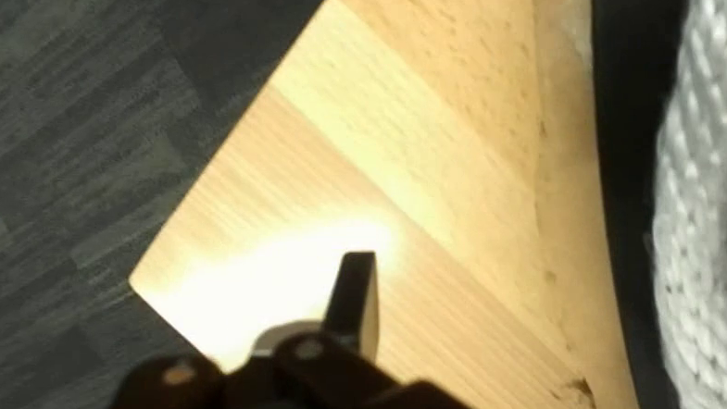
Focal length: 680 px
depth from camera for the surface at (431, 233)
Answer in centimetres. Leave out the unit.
25.7
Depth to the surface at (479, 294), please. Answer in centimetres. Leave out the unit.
25.7
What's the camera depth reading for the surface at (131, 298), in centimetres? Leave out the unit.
151.5
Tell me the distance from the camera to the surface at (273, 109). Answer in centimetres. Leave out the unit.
26.8
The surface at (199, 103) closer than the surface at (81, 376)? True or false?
true
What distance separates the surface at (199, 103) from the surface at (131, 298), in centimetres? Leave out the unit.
47.6
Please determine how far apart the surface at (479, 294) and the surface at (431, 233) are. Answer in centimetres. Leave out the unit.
3.0
